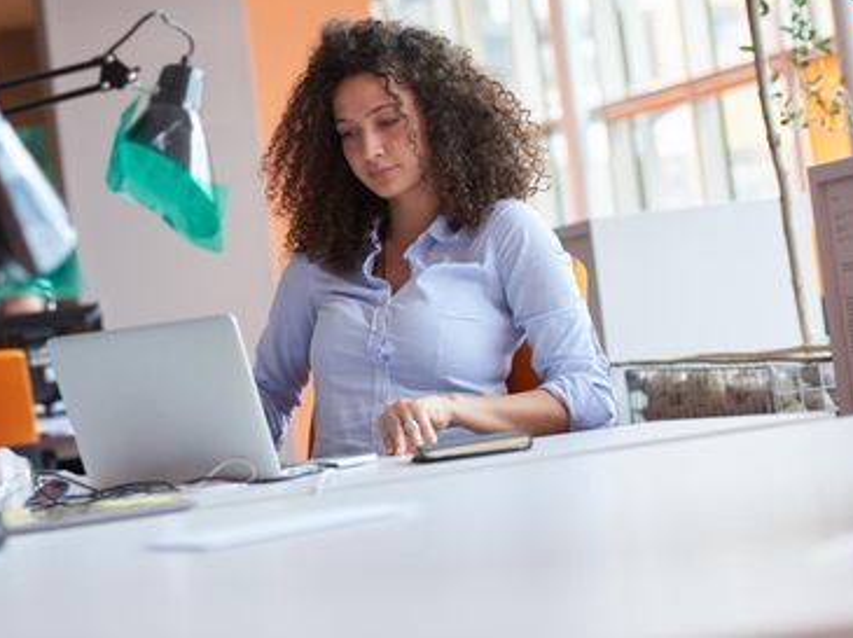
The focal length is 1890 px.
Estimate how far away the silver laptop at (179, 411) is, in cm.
255.9
